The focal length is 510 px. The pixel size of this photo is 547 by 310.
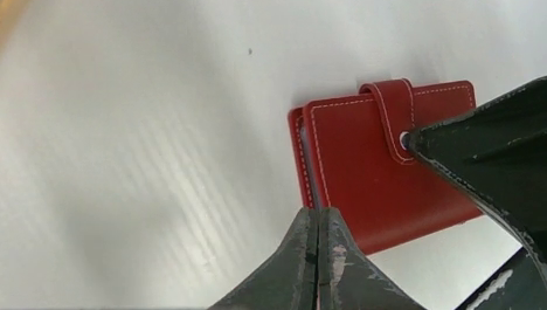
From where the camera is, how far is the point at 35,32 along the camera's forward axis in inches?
7.57

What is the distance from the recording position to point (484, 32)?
0.294 metres

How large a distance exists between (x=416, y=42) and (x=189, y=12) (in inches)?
4.92

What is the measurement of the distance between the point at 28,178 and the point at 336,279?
139 millimetres

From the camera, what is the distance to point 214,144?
0.219 metres

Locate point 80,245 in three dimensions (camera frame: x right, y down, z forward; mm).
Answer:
(-71, 33, 195)

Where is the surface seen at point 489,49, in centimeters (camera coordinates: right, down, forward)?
(13.1, -6.4, 29.5)

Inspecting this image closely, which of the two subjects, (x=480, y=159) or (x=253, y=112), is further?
(x=253, y=112)

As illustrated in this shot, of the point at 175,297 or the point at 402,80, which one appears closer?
the point at 175,297

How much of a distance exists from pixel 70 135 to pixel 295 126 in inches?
3.66

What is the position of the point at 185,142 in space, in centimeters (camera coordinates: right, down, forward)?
(-3.6, -0.5, 21.3)

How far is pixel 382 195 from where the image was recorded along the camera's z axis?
238mm

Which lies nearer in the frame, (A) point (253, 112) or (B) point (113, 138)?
(B) point (113, 138)

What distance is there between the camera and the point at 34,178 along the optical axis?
0.190m

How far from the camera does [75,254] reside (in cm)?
19.4

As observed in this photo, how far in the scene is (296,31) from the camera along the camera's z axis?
23.8cm

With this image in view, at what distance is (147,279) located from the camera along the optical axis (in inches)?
8.04

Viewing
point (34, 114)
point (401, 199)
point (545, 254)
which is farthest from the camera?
point (401, 199)

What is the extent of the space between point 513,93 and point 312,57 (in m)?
0.093

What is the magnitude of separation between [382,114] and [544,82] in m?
0.074

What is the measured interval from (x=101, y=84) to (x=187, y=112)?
3.5 centimetres

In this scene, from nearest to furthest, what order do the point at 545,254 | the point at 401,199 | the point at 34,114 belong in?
the point at 545,254 < the point at 34,114 < the point at 401,199

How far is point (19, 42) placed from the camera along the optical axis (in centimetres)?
19.0
